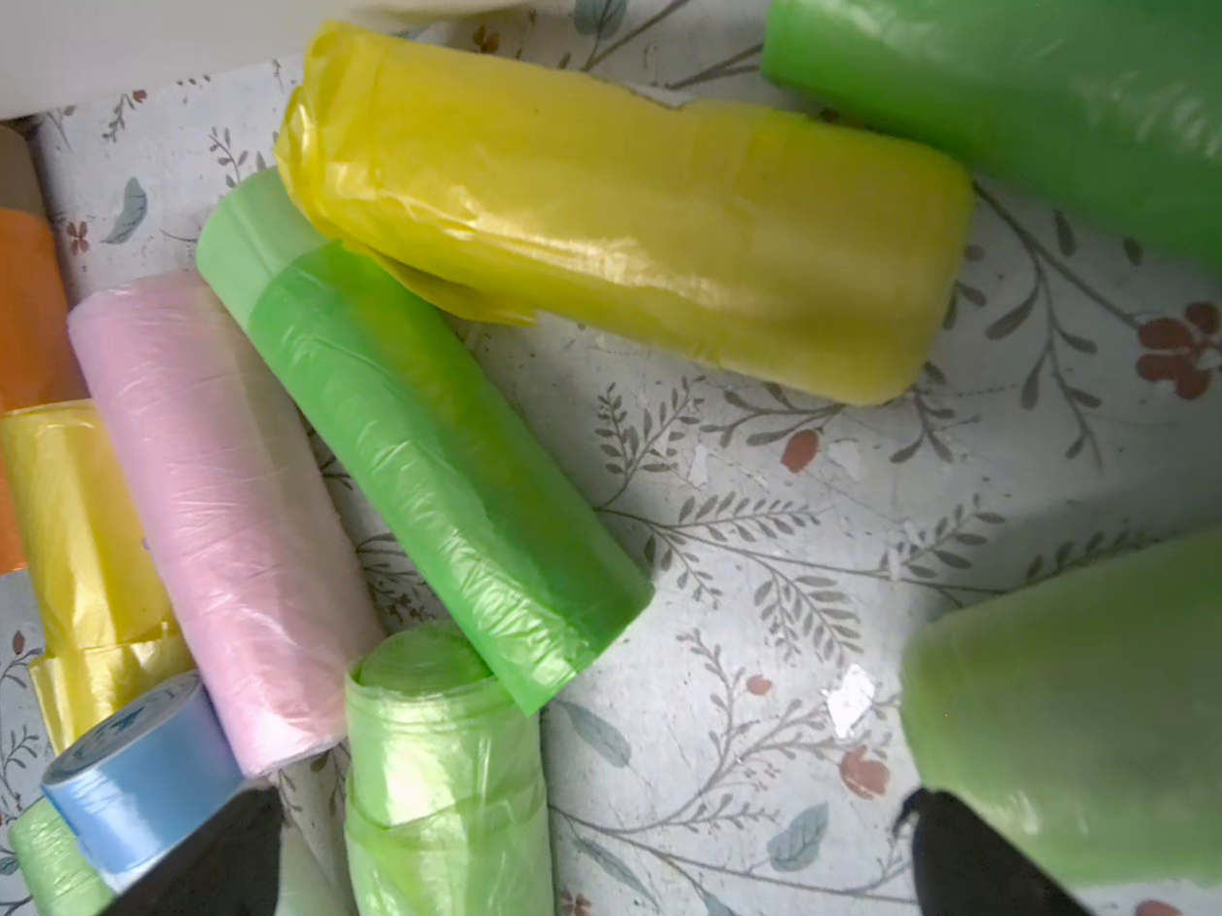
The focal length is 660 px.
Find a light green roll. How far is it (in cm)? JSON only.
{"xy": [445, 794], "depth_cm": 16.4}
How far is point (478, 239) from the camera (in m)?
0.142
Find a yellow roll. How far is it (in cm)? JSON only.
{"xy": [750, 238], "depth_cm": 12.3}
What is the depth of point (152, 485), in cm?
18.1
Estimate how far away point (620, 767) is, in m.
0.196
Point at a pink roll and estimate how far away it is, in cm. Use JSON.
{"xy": [250, 547], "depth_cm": 18.0}
